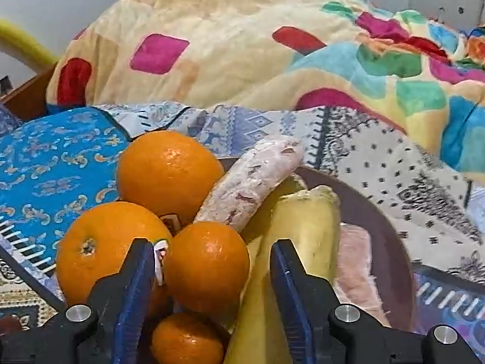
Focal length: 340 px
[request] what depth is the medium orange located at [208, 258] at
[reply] 12 cm
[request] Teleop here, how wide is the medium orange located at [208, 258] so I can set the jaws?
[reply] 3 cm
